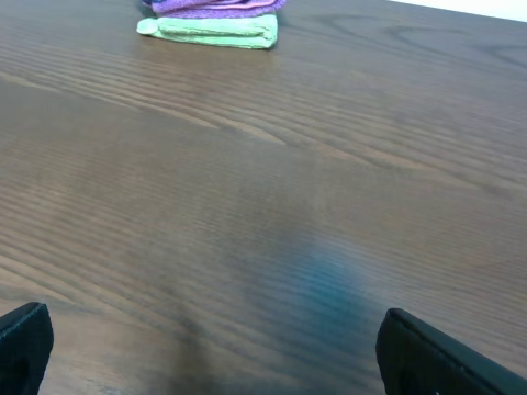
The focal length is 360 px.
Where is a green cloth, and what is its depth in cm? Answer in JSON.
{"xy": [249, 33], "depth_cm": 39.1}
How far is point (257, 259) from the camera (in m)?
0.235
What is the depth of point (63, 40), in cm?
40.5
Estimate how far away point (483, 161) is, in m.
0.299
